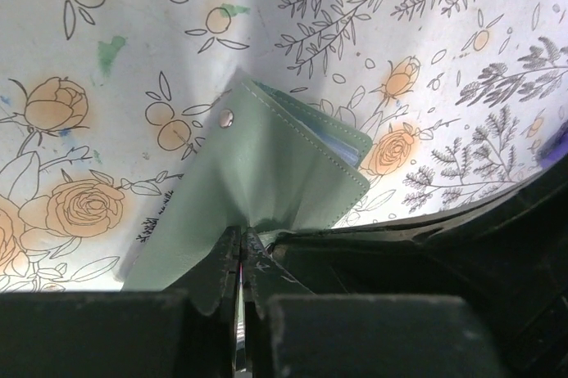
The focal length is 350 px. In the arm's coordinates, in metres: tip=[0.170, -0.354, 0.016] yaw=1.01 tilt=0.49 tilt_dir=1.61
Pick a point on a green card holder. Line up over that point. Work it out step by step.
Green card holder: at (272, 179)
Going straight down, the gripper lands at: (228, 212)
Gap right in the image ~ 0.015 m
Gap up in the image ~ 0.021 m
Image right, in the arm's axes = (cos(yaw), sin(yaw)) = (cos(1.01), sin(1.01)) = (0.532, 0.847)
Image up, in the arm's axes = (-sin(yaw), cos(yaw)) = (-0.847, 0.532)
Move = gap right * image right + gap up * image up = 0.015 * (0.532, 0.847) + 0.021 * (-0.847, 0.532) = (-0.010, 0.024) m
Target = tip + move = (0.170, -0.354) + (-0.010, 0.024) = (0.160, -0.330) m
Distance to move = sqrt((-0.010)**2 + 0.024**2) = 0.026 m
Lined up to begin with (within 0.02 m)? 0.026 >= 0.02, so no
